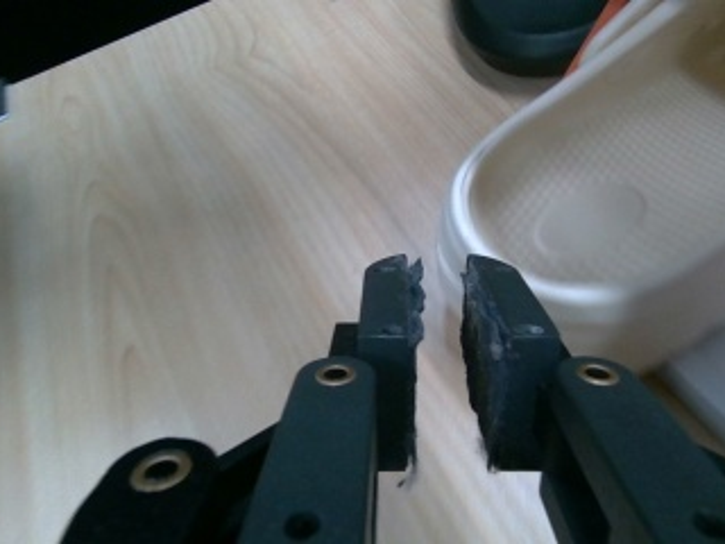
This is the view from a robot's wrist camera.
From the camera's point of view, which is nearer: the spot at column 538, row 320 or the spot at column 318, row 239? spot at column 538, row 320
Camera-to-spot at column 311, row 409 range? Report lengths in centimetres. 6.6
Depth difference? the spot at column 35, row 334 vs. the spot at column 719, row 279. Report lengths in centimetres. 10.9
